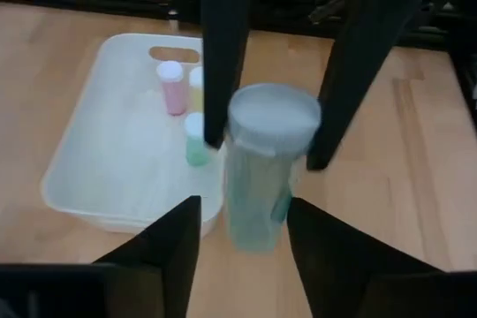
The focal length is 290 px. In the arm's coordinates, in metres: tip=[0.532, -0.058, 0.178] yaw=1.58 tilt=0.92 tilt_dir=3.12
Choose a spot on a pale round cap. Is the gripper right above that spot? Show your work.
Pale round cap: pixel (275, 114)
Going straight down, the gripper lands at: (246, 211)
Gap right in the image ≈ 0.004 m
Gap up in the image ≈ 0.012 m
Image right, in the arm's axes = (cos(yaw), sin(yaw)) = (cos(1.58), sin(1.58)) = (-0.009, 1.000)
Image up, in the arm's axes = (-sin(yaw), cos(yaw)) = (-1.000, -0.009)
Move = gap right × image right + gap up × image up = 0.004 × (-0.009, 1.000) + 0.012 × (-1.000, -0.009) = (-0.012, 0.004) m
New position = tip + move = (0.532, -0.058) + (-0.012, 0.004) = (0.520, -0.054) m
Distance to move = √((-0.012)² + 0.004²) = 0.013 m
Lined up (within 0.02 m)? 0.013 < 0.02, so yes
